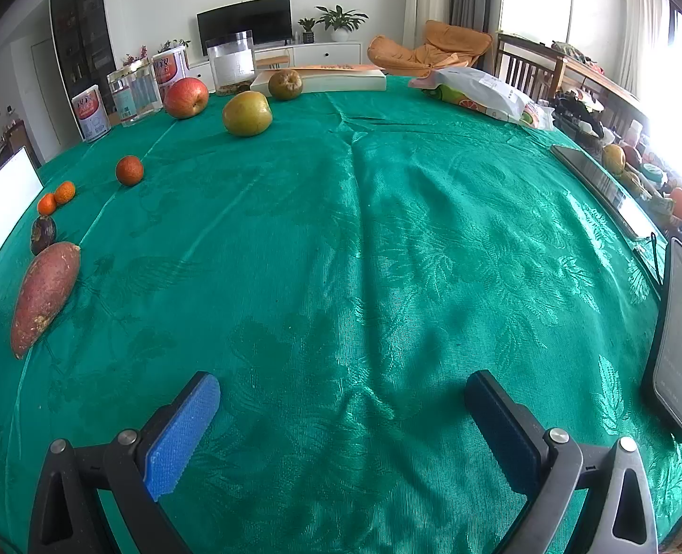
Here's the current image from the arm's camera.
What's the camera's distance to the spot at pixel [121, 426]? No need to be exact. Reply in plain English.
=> It's 0.09m away.
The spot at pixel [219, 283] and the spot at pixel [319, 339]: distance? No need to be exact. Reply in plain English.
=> 0.06m or so.
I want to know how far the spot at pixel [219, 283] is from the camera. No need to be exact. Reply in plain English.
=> I'd estimate 0.15m.
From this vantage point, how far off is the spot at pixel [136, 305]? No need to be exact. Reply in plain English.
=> 0.14m or so.
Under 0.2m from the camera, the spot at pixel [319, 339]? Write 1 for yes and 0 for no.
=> 1
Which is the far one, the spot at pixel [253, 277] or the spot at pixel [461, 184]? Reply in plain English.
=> The spot at pixel [461, 184] is the farther one.
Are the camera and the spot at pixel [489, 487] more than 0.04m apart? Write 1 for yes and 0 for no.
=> 1
